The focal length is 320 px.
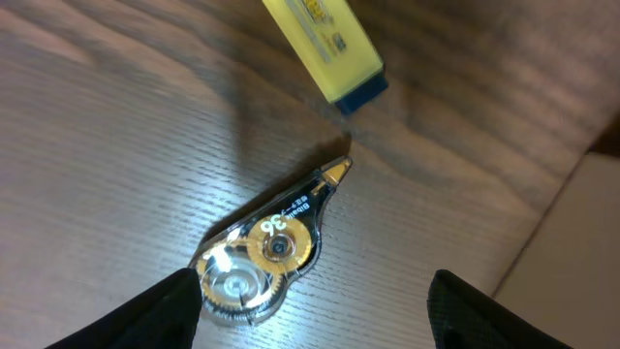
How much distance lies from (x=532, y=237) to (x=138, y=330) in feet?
0.588

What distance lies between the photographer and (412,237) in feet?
0.518

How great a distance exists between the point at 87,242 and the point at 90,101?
0.221 feet

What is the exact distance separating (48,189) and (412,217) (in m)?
0.169

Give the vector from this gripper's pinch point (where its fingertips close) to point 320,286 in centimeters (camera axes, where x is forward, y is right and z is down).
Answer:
(6.8, 0.5, 2.4)

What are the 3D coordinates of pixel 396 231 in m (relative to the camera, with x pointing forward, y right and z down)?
(0.156, 0.042, 0.028)

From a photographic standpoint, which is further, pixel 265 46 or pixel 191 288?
pixel 265 46

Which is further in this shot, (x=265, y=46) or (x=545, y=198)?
(x=545, y=198)

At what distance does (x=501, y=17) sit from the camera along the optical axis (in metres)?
0.129

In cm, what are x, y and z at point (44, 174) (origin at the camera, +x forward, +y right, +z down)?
(13.8, -11.9, 0.0)

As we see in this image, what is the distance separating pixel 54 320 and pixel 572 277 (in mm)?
249

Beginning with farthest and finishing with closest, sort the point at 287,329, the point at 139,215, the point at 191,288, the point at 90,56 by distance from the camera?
the point at 287,329 > the point at 139,215 > the point at 90,56 > the point at 191,288

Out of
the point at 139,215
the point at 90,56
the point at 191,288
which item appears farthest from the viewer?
the point at 139,215

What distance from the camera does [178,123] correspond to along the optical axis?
13.5 centimetres

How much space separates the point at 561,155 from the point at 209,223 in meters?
0.171

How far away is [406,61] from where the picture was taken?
132 mm

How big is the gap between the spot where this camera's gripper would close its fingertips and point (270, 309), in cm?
6.4

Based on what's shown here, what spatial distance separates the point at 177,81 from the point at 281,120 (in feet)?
0.149

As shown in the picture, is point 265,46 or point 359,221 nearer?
point 265,46

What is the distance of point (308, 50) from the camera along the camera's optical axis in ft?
0.389

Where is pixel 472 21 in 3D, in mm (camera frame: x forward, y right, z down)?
(129, 66, -63)

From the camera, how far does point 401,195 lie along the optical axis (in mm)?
151

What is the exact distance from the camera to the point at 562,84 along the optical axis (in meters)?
0.139

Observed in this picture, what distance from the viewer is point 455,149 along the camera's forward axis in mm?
145

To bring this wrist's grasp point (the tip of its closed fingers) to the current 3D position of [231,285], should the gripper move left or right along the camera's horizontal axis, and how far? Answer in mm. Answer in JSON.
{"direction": "left", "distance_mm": 37}

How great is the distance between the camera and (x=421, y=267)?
0.535 feet

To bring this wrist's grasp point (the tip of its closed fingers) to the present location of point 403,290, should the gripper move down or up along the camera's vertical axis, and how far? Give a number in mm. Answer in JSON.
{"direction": "down", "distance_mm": 28}
